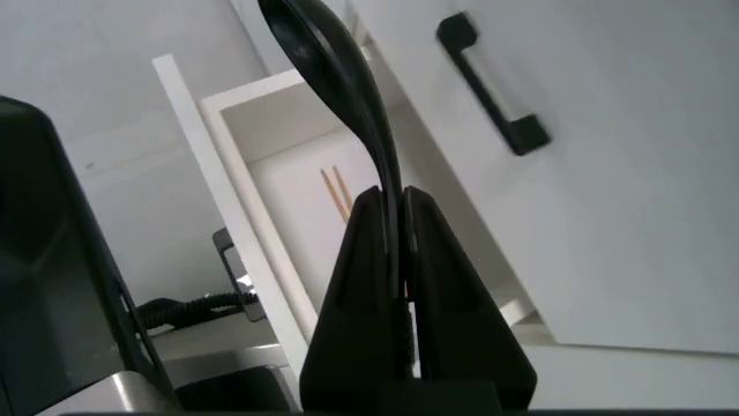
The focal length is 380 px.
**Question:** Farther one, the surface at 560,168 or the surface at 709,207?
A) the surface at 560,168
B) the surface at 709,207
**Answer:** A)

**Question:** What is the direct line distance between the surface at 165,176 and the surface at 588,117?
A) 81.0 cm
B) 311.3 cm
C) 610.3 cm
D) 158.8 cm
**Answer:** A)

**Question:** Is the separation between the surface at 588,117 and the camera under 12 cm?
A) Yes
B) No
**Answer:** B)

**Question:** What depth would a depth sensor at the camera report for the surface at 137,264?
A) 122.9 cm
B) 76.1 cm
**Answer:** B)

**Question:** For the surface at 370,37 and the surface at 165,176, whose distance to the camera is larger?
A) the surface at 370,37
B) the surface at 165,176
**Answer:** B)

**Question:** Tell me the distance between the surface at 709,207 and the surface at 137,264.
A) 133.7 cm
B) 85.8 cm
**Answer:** B)

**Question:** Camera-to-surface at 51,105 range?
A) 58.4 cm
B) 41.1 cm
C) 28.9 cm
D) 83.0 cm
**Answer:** D)

